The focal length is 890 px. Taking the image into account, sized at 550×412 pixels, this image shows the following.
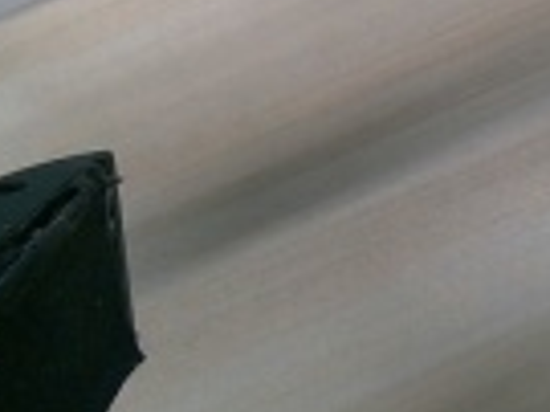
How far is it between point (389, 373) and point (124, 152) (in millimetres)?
64

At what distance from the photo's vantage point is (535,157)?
157 millimetres

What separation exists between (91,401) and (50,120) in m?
0.10

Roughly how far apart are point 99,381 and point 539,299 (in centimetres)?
8.7

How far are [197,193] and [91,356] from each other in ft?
0.27

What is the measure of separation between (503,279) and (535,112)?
0.104ft

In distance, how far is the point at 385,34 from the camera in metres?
0.17

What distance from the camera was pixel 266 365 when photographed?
162mm

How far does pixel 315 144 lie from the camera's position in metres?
0.17

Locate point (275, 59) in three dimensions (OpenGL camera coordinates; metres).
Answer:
(0.001, 0.028, -0.171)

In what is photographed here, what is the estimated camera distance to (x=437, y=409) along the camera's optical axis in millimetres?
154

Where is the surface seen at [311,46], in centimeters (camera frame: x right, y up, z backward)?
(0.7, 3.0, -17.0)

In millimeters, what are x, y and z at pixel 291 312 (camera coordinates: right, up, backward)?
(4, -19, -163)

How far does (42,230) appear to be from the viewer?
0.274ft

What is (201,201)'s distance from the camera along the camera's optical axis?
0.17 m

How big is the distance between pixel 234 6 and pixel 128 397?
0.244 feet

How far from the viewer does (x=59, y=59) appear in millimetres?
181

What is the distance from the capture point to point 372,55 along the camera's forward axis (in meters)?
0.17
